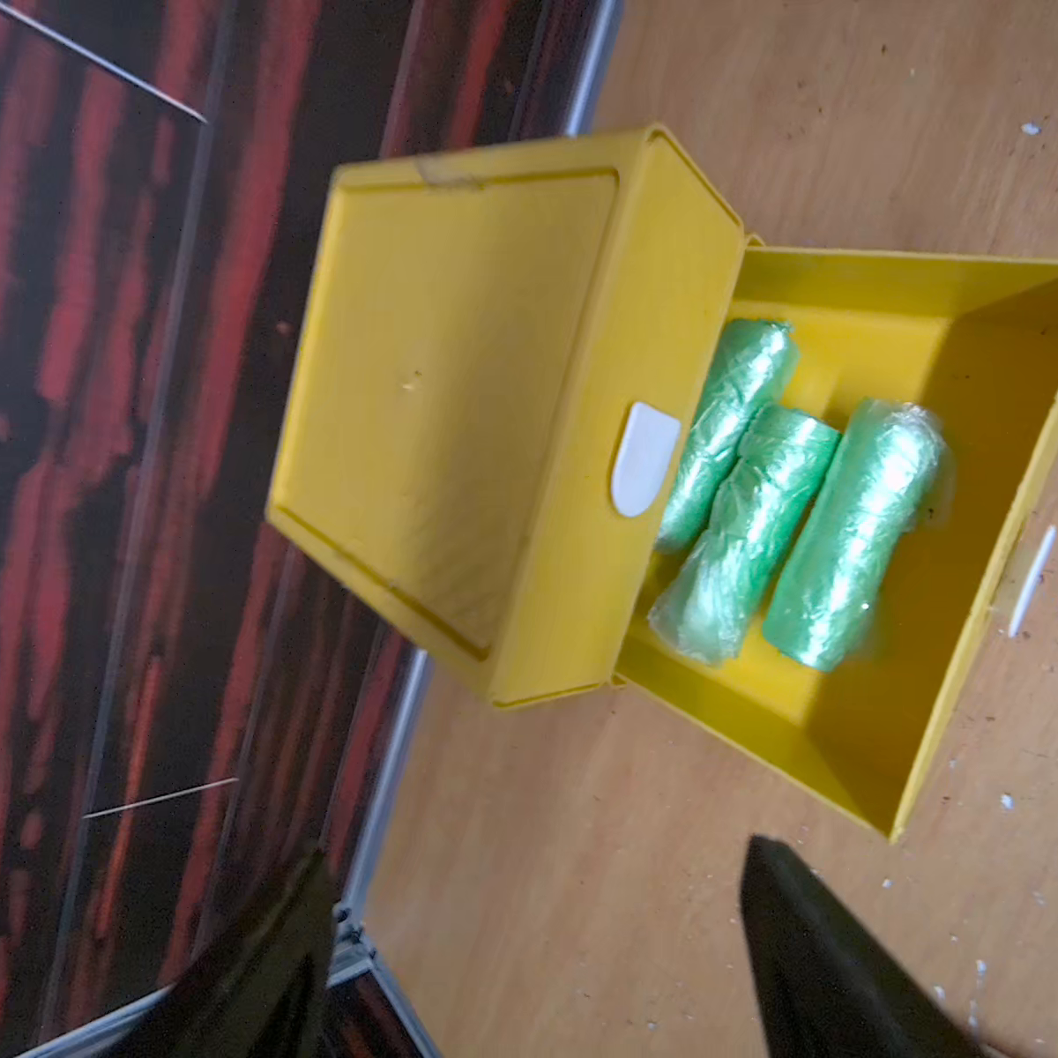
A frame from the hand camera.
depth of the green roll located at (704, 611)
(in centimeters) Roughly 26.1 cm from the viewpoint.
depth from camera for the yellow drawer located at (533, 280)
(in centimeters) The yellow drawer located at (533, 280) sits about 20.4 cm away.
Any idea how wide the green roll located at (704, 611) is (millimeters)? Around 34 mm, I'd say.
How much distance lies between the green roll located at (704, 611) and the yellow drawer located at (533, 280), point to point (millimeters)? Around 148 mm.
